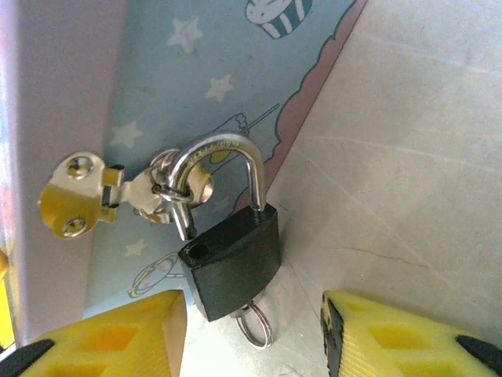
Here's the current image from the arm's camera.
The way the brass hasp at pixel 74,195 must go, vertically in the frame, to land at the pale blue tin at pixel 204,71 is up.
Horizontal side of the brass hasp at pixel 74,195 where the fingertips appear: right
With respect to the pale blue tin at pixel 204,71, the brass hasp at pixel 74,195 is positioned to the left in the frame.
